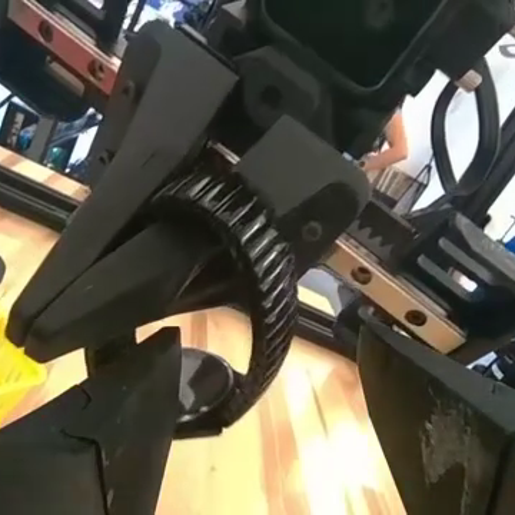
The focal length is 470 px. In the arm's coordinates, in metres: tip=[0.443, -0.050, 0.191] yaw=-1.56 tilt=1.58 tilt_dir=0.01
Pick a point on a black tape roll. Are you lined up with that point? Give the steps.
Black tape roll: at (259, 285)
Spot straight below the gripper: (276, 342)
Gap right in the image ≈ -0.011 m
Gap up in the image ≈ -0.002 m
Image right, in the arm's axes = (cos(yaw), sin(yaw)) = (cos(-1.56), sin(-1.56)) = (0.011, -1.000)
Image up, in the arm's axes = (-sin(yaw), cos(yaw)) = (1.000, 0.011)
Move = gap right × image right + gap up × image up = -0.011 × (0.011, -1.000) + (-0.002) × (1.000, 0.011) = (-0.002, 0.011) m
Target = tip + move = (0.443, -0.050) + (-0.002, 0.011) = (0.441, -0.039) m
Distance to move = √((-0.002)² + 0.011²) = 0.011 m
Lined up (within 0.02 m)? 0.011 < 0.02, so yes
